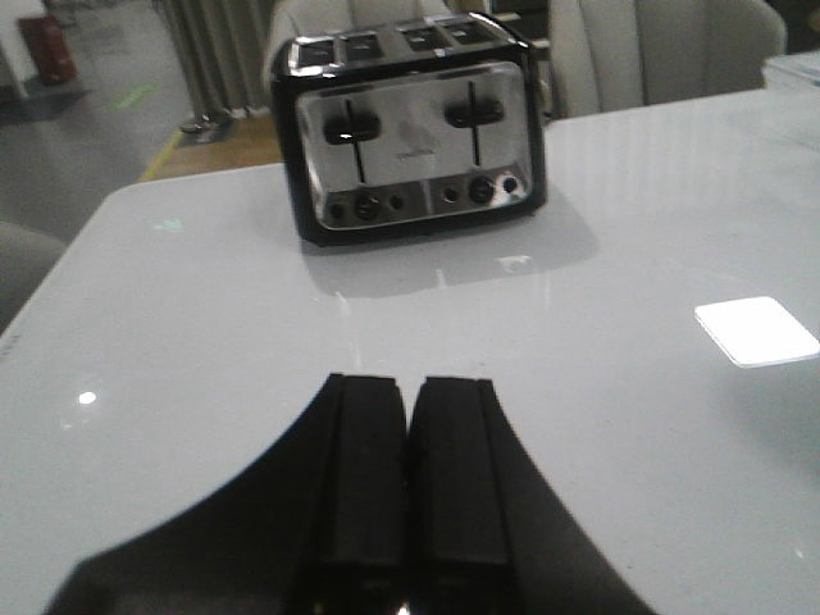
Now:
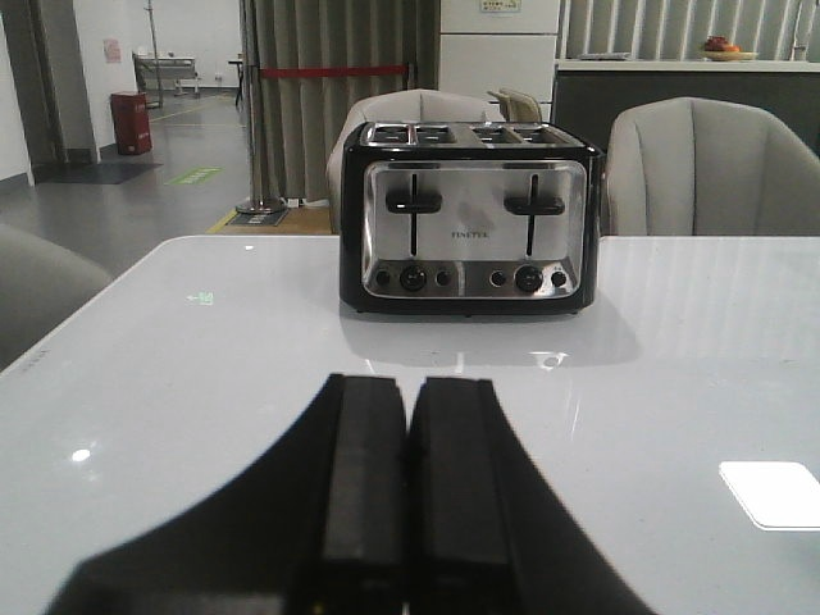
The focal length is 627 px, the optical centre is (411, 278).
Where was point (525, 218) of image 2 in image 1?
[468, 129]
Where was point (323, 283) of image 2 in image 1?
[279, 219]
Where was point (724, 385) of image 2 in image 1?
[675, 266]
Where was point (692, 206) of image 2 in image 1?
[640, 64]
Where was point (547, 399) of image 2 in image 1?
[510, 309]
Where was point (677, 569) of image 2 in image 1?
[637, 459]
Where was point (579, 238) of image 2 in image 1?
[525, 141]
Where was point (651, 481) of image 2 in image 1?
[610, 377]
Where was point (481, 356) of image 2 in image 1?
[447, 275]
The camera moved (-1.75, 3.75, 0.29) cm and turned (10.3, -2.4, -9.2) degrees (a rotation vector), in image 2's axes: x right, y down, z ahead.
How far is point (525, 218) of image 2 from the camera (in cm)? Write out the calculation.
Same point in image 1: (468, 129)
Lens distortion: small
With the camera's turn undone = (468, 129) rotated by (-10.3, 2.4, 9.2) degrees = (507, 256)
Parallax in y = 256 - 218 = 38 px
Pixels from centre = 256 - 278 = -22 px
Depth = (focal length · move down - pixels from centre · move ahead) / parallax = (627 · 3.75 - (-22) · 0.29) / 38 = (2351.25 - (-6.38)) / 38 = 2357.63 / 38 = 62.0 cm
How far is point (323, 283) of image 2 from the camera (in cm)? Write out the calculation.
Same point in image 1: (279, 219)
Lens distortion: small
With the camera's turn undone = (279, 219) rotated by (-10.3, 2.4, 9.2) degrees = (309, 314)
Parallax in y = 314 - 283 = 31 px
Pixels from centre = 314 - 278 = 36 px
Depth = (focal length · move down - pixels from centre · move ahead) / parallax = (627 · 3.75 - 36 · 0.29) / 31 = (2351.25 - 10.44) / 31 = 2340.81 / 31 = 75.5 cm
